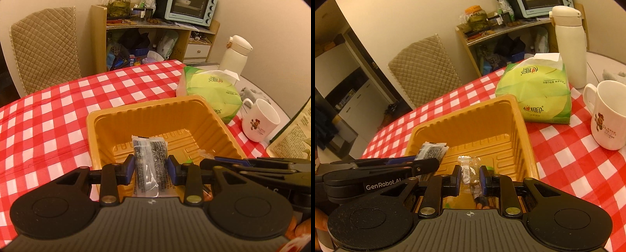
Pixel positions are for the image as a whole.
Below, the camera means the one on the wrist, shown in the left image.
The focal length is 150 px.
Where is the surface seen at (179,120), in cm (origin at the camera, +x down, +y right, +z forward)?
(-0.4, 5.3, 27.4)

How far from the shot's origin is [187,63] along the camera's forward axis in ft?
3.480

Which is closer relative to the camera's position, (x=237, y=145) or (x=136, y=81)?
(x=237, y=145)

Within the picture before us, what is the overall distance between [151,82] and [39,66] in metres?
0.779

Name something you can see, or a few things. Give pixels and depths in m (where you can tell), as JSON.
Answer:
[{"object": "red-and-white checked cloth", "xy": [58, 116], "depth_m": 0.268}, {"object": "green tissue pack", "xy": [213, 93], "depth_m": 0.272}, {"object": "printed box", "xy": [291, 135]}, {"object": "white bottle", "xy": [236, 54], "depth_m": 0.304}, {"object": "dark printed snack packet", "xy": [149, 155], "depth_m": 0.156}, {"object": "white mug", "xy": [260, 122], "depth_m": 0.256}]

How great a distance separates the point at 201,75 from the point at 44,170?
0.355 metres

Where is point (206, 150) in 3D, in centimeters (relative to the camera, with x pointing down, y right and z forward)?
(5.3, 10.3, 25.7)

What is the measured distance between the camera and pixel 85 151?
0.231 metres

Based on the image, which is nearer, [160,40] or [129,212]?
[129,212]

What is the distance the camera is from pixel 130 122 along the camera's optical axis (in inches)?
9.16

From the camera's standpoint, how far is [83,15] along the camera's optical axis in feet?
2.411

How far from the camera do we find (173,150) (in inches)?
10.21

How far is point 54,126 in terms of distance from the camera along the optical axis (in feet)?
0.819

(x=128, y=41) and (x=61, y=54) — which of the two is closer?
(x=61, y=54)

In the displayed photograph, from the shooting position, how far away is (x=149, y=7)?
77.5 centimetres

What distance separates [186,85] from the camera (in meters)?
0.274

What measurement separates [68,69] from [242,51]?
3.089ft
